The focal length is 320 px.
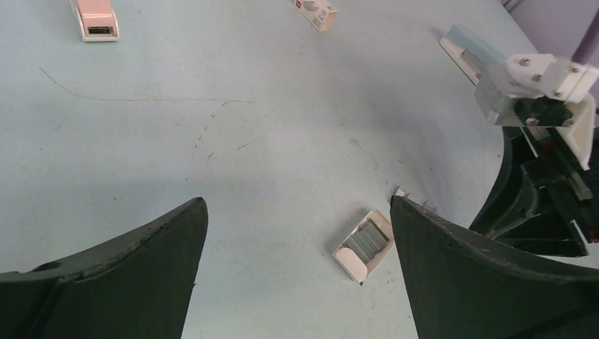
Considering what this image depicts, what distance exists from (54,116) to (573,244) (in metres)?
0.398

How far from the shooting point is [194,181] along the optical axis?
0.810 ft

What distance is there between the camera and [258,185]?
26.6cm

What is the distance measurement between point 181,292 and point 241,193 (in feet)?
0.469

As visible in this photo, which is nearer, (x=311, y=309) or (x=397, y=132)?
(x=311, y=309)

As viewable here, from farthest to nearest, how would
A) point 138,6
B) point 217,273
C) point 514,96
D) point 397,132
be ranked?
point 397,132 → point 138,6 → point 217,273 → point 514,96

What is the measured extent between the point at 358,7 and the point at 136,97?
14.31 inches

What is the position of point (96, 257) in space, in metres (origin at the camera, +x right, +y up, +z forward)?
(-0.051, -0.022, 0.080)

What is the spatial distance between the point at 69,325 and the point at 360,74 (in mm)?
388

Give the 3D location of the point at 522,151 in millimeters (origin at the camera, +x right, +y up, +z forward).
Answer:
(169, 14, 240)

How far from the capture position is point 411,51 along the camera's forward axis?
1.572 feet

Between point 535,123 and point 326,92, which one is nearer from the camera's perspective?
point 535,123

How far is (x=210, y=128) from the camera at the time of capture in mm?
275

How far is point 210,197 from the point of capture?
24.5 centimetres

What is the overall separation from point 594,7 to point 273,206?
830 millimetres

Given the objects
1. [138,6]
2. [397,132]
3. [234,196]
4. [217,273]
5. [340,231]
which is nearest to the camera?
[217,273]

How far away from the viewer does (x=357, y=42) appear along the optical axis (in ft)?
1.418

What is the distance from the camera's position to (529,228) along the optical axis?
0.249m

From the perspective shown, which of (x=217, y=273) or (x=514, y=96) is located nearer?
(x=514, y=96)

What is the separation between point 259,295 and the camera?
8.85 inches

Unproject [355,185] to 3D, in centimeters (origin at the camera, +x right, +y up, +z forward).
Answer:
(5.4, -1.5, 30.8)

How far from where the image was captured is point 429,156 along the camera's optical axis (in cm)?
37.5

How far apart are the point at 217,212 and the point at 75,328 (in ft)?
0.586
